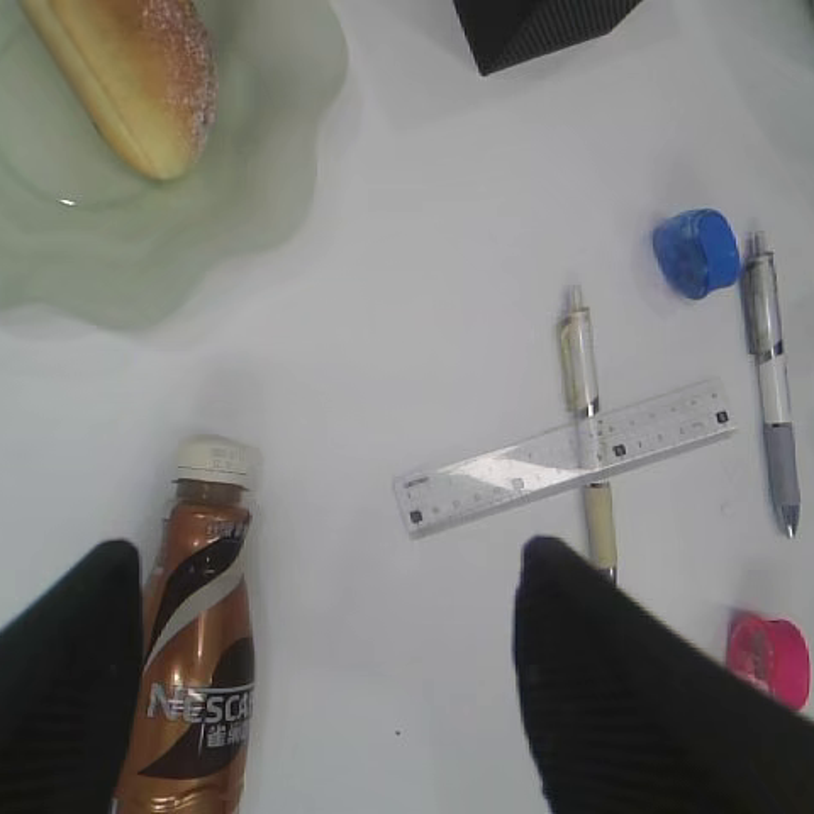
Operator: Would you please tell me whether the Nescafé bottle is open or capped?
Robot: The bottle is capped with a white lid.
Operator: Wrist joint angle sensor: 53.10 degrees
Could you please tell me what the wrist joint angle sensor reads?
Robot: The wrist joint angle sensor reads 53.10 degrees.
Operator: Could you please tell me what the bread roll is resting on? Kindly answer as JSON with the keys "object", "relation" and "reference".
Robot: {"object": "bread roll", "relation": "on", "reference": "pale green scalloped plate"}
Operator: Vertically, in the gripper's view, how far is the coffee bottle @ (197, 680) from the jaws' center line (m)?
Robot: 0.151 m down
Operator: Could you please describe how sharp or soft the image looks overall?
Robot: The image looks slightly soft, with fine details a little blurred.
